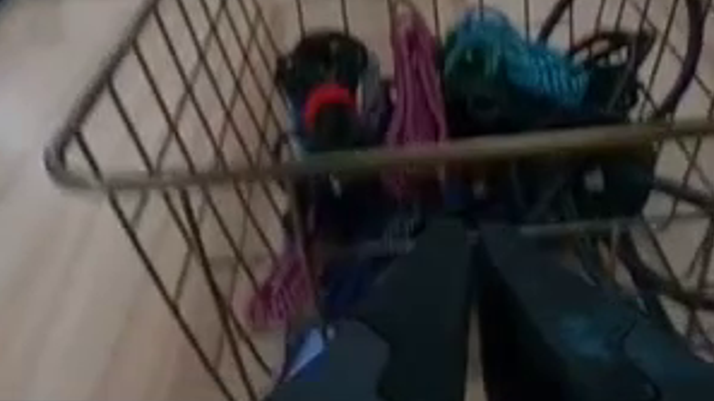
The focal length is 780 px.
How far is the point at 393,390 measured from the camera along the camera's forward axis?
63 mm

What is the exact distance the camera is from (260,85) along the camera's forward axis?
0.472 metres

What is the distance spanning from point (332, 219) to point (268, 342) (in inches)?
2.17

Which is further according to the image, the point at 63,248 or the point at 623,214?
the point at 63,248

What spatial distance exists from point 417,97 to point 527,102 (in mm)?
62

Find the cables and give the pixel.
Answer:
[522,63]

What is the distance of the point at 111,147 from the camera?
438mm

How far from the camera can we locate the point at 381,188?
0.931 ft

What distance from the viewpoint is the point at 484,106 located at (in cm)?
29.7

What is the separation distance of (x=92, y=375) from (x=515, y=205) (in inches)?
6.67

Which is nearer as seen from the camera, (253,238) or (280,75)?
(253,238)

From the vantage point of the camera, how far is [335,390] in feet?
0.207

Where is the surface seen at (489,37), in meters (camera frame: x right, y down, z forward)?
(0.054, -0.067, 0.312)

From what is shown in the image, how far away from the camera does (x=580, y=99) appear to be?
26.7 cm

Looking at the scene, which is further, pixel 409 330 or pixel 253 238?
pixel 253 238

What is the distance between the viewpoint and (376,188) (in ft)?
0.932

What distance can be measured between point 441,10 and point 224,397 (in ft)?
1.126

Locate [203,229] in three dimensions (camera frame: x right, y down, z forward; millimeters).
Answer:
(-71, 13, 369)
